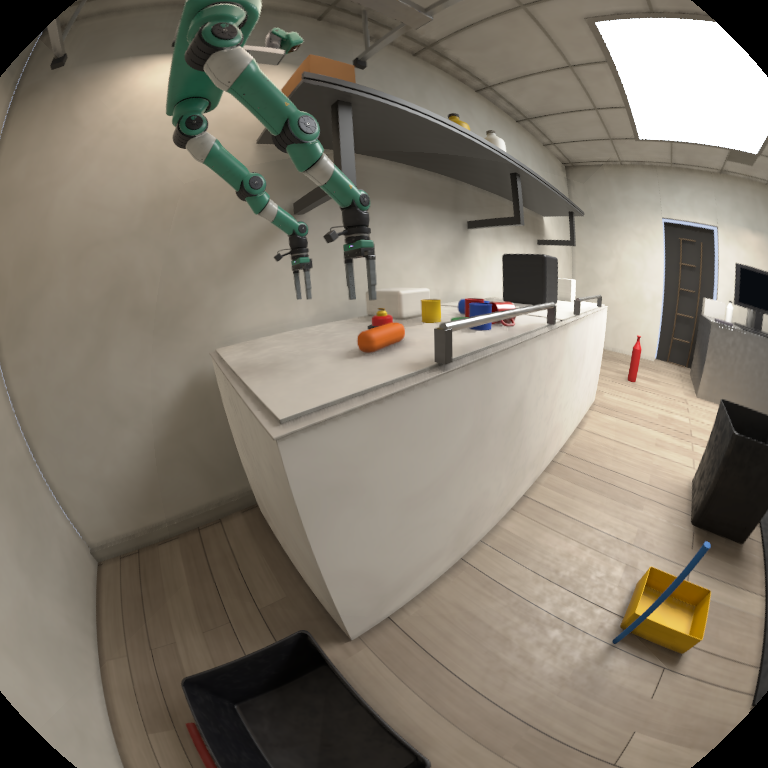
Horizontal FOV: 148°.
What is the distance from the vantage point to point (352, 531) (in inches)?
23.20

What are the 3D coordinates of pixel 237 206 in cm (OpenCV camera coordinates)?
(-64.2, -77.8, 102.7)

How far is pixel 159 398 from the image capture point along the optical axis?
102.4 cm

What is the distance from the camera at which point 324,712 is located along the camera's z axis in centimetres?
46.3

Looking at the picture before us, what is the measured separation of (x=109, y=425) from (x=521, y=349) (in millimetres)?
1654

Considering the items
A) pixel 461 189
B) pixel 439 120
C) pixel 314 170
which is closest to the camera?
pixel 314 170

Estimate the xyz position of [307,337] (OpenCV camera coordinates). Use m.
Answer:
(-0.283, -0.172, 1.064)

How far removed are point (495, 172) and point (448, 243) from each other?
63.1cm

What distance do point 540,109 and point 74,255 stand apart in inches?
148.78

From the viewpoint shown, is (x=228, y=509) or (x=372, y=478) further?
(x=228, y=509)

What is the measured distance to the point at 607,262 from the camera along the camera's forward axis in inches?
127.57

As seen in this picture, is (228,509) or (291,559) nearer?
(291,559)

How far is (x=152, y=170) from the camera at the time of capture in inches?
28.56

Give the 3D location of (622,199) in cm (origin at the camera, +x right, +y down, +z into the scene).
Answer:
(341.3, -264.0, 266.6)

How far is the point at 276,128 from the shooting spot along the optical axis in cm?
42.0

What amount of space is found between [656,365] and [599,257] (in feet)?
5.846

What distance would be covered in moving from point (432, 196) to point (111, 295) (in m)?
1.905

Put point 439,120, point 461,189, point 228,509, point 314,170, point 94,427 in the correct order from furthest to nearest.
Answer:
1. point 461,189
2. point 228,509
3. point 439,120
4. point 94,427
5. point 314,170

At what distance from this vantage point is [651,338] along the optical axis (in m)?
3.015

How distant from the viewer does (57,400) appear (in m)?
0.690

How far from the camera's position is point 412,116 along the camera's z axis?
2.880 feet

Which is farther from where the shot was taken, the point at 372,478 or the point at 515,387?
the point at 515,387

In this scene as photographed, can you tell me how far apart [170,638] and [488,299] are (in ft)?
8.644
